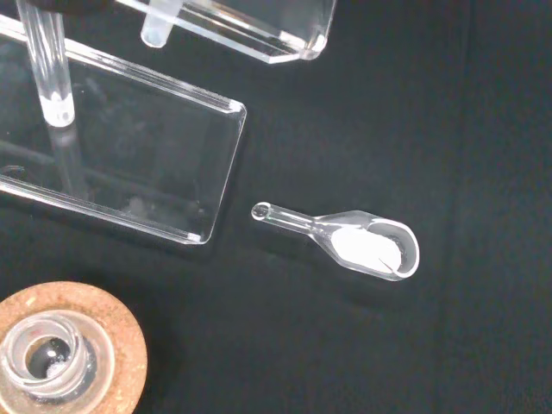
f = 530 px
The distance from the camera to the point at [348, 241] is 32.1cm.
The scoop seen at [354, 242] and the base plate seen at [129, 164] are 14.0cm apart.
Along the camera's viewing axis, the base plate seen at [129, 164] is 30.2cm out.
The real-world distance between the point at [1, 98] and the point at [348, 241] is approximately 21.3cm.
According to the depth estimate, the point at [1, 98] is 29.2cm from the camera.
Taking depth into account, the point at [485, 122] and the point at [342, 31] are 12.4cm apart.
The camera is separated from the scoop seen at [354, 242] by 32.1cm.
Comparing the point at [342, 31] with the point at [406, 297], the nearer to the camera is the point at [406, 297].
